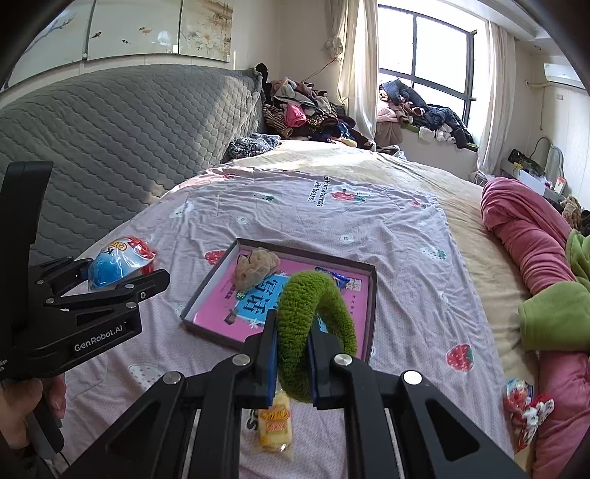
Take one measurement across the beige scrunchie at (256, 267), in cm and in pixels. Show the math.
Real size ≈ 9.5 cm
Edge pixels: (233, 280), (274, 252)
Size in pixels = √((274 - 233)² + (280 - 252)²) = 50 px
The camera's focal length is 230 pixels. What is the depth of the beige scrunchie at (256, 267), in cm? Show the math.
Depth = focal length · real size / size in pixels = 230 · 9.5 / 50 = 43.7 cm
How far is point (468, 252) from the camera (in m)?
0.536
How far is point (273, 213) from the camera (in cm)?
62.0
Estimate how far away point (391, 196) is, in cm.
76.3
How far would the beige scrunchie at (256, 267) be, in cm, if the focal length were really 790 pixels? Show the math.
Depth = focal length · real size / size in pixels = 790 · 9.5 / 50 = 150.1 cm
